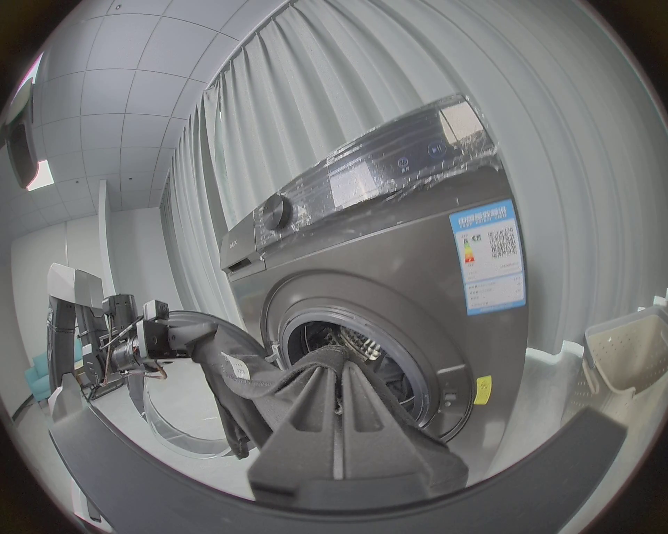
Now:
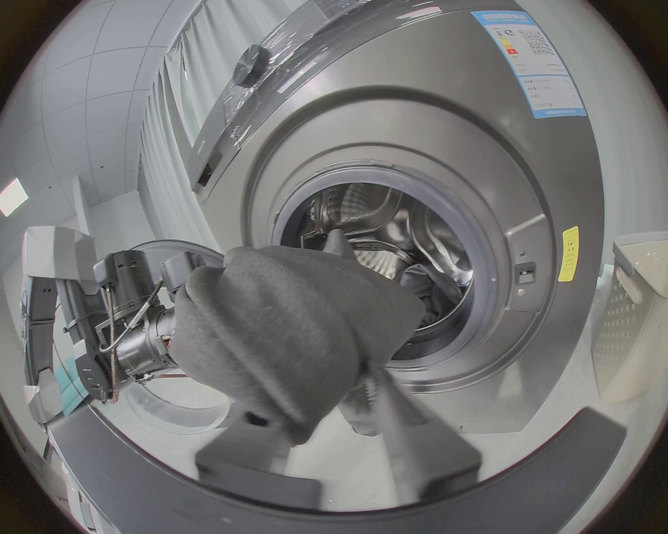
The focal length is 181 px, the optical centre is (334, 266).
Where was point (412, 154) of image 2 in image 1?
[379, 318]
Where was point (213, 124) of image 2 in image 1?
[244, 234]
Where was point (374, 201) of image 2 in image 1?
hidden
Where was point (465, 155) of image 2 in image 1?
[413, 327]
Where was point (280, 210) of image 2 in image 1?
[291, 320]
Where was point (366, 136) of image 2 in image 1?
[352, 299]
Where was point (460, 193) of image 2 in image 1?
[407, 346]
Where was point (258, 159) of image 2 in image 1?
[279, 282]
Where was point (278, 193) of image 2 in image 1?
[291, 307]
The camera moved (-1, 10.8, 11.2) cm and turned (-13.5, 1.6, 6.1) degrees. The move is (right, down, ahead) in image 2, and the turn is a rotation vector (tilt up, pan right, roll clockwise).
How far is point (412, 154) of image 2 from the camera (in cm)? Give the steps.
Match in image 1: (379, 318)
Lens distortion: too large to triangulate
Depth by eye ≈ 13.9 cm
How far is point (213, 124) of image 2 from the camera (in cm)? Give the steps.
Match in image 1: (244, 234)
Lens distortion: too large to triangulate
Depth by eye ≈ 21.4 cm
